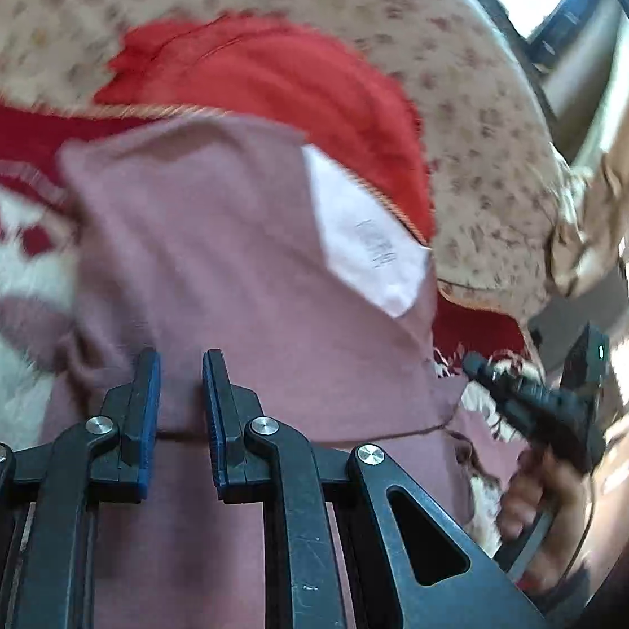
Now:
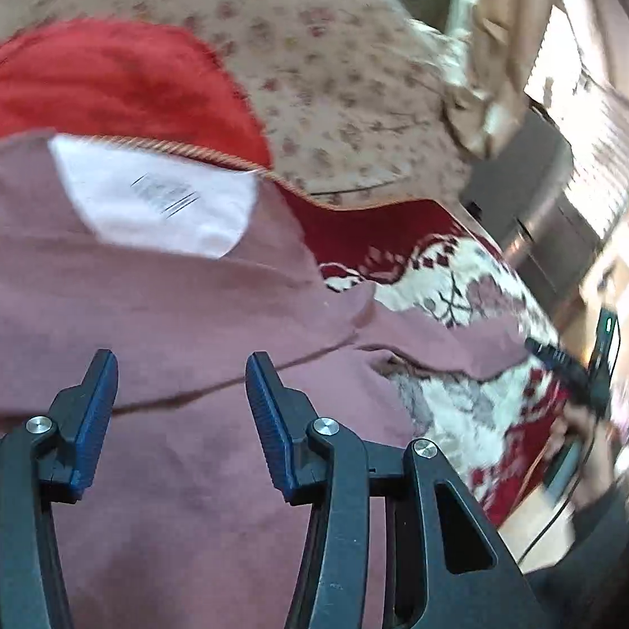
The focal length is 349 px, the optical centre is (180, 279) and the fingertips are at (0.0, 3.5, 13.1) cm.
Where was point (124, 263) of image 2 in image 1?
[338, 297]
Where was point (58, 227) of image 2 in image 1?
[301, 238]
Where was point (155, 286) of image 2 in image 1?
[352, 328]
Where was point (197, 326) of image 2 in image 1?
[368, 377]
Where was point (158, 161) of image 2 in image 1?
[378, 211]
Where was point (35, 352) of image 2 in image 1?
[264, 360]
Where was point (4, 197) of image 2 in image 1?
[258, 181]
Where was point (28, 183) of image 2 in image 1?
[282, 178]
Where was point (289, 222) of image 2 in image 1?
[432, 302]
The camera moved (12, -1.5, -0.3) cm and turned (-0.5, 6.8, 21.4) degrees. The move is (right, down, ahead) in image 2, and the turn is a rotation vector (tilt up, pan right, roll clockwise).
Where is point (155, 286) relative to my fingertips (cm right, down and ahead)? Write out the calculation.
Same point in image 1: (352, 328)
Lens distortion: too large to triangulate
Depth by eye ≈ 24.8 cm
Right of the camera = (x - centre x) × depth / focal length = (155 - 180) × 24.8 / 349 = -1.8 cm
Down from the camera = (y - centre y) × depth / focal length = (286 - 279) × 24.8 / 349 = 0.5 cm
From the fingertips = (right, down, depth) - fingertips = (-1.8, 0.5, 24.8) - (0.0, 3.5, 13.1) = (-1.8, -3.0, 11.7) cm
Between the fingers? no
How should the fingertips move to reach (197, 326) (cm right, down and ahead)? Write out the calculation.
Same point in image 1: (368, 377)
Lens distortion: too large to triangulate
Depth by eye ≈ 24.7 cm
Right of the camera = (x - centre x) × depth / focal length = (197 - 180) × 24.7 / 349 = 1.2 cm
Down from the camera = (y - centre y) × depth / focal length = (326 - 279) × 24.7 / 349 = 3.3 cm
From the fingertips = (right, down, depth) - fingertips = (1.2, 3.3, 24.7) - (0.0, 3.5, 13.1) = (1.2, -0.2, 11.6) cm
Between the fingers? no
